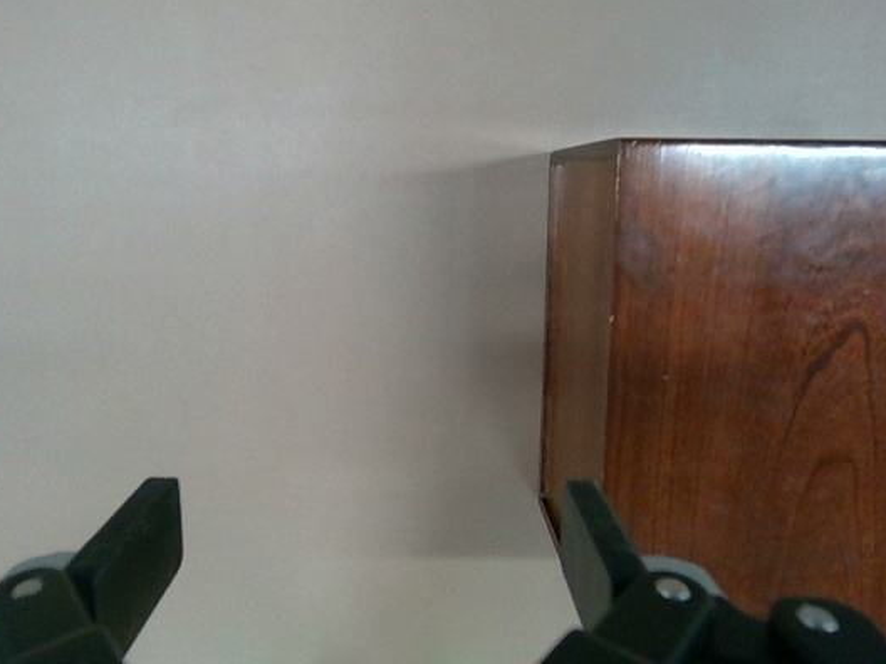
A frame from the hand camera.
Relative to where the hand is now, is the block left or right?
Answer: right
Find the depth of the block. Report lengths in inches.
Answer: 16.2
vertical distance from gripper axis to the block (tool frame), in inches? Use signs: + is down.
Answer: -0.2
